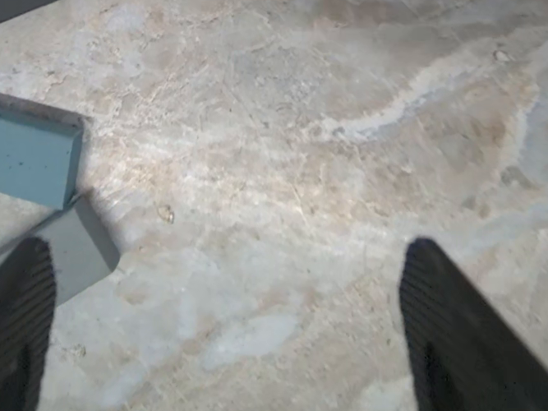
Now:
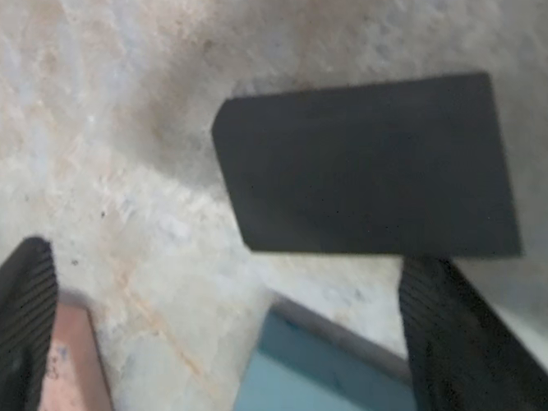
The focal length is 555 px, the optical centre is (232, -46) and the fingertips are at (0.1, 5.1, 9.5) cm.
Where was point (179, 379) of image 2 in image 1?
out of view
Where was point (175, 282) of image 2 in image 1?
out of view
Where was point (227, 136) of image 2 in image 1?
out of view
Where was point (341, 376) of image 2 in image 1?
[3, 112]
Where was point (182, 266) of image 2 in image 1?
out of view
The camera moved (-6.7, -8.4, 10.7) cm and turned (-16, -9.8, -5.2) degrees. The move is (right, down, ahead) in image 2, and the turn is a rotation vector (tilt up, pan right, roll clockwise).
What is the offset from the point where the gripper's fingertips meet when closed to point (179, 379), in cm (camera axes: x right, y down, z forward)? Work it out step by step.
Same point in image 1: out of view, so can't triangulate
Depth by eye ≈ 12.6 cm
Right of the camera ≈ -1.2 cm
Down from the camera ≈ 9.0 cm
Offset = (right, down, depth) - fingertips = (-1.2, 9.0, 12.6) - (0.1, 5.1, 9.5) = (-1.3, 3.9, 3.1) cm
Between the fingers? no
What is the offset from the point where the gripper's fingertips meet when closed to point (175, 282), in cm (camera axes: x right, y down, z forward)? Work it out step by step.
Same point in image 1: out of view, so can't triangulate
Depth by eye ≈ 11.8 cm
Right of the camera ≈ -1.2 cm
Down from the camera ≈ 6.5 cm
Offset = (right, down, depth) - fingertips = (-1.2, 6.5, 11.8) - (0.1, 5.1, 9.5) = (-1.3, 1.4, 2.3) cm
Between the fingers? no
